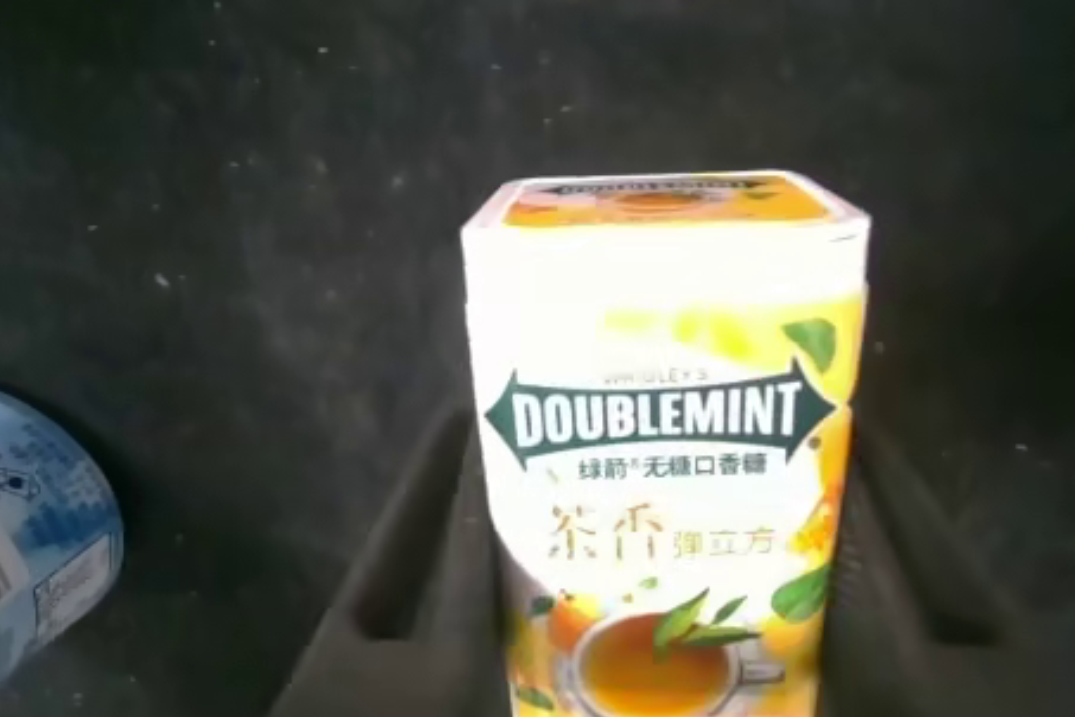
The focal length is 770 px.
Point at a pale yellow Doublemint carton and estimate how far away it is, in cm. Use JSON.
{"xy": [668, 286], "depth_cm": 8.7}
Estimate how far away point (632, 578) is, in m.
0.103
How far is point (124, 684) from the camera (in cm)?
14.7
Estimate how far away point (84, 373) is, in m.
0.122
